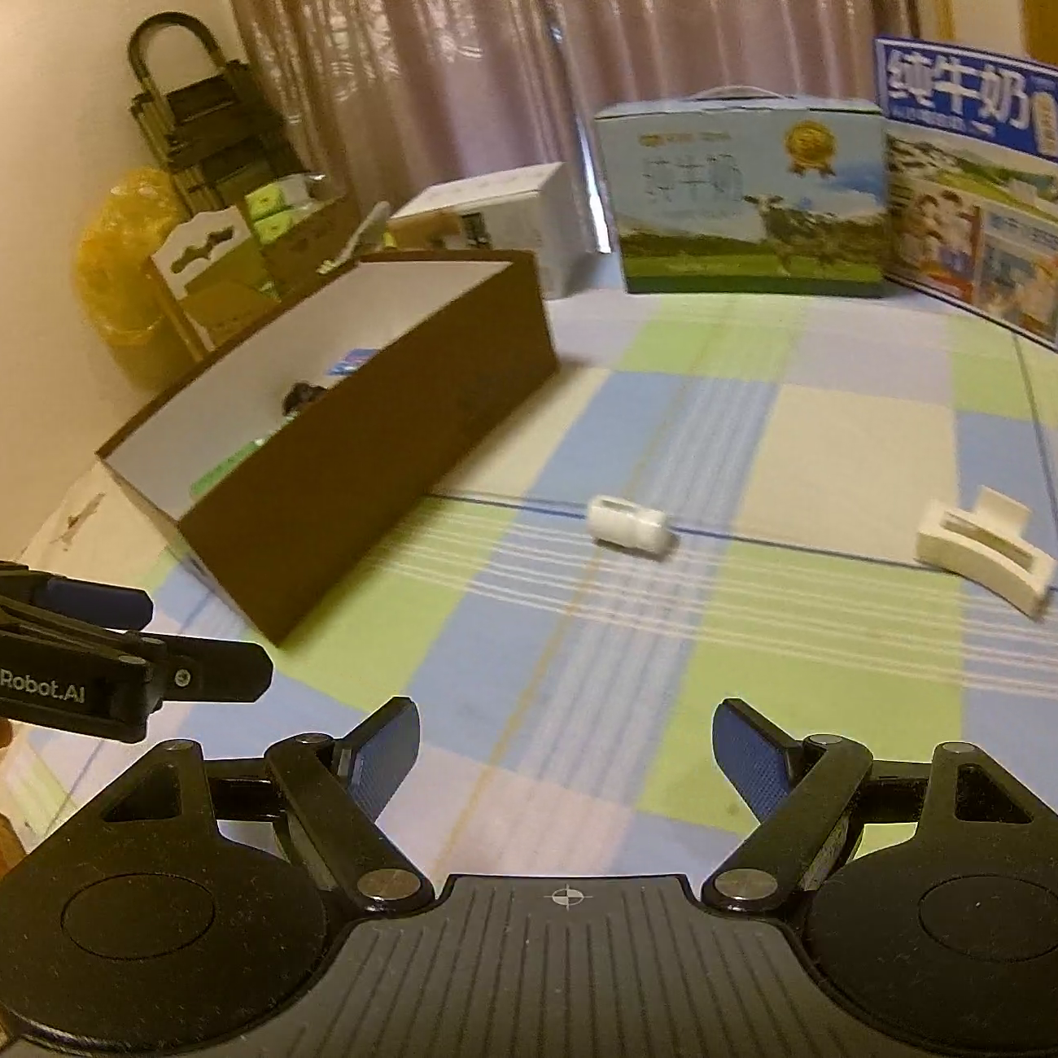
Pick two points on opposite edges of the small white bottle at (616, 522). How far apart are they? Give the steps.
Physical span: about 5.5 cm
Endpoints: (585, 513), (673, 540)
Span in the image = sqrt((673 - 585)^2 + (540 - 513)^2) = 92 px
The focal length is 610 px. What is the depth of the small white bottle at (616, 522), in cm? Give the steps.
Depth = focal length * physical span / span in the image = 610 * 5.5 / 92 = 36.5 cm
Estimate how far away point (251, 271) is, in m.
1.187
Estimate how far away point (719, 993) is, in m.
0.041
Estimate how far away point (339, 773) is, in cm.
8.8
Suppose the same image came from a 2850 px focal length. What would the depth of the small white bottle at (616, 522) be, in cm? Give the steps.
Depth = focal length * physical span / span in the image = 2850 * 5.5 / 92 = 170.4 cm
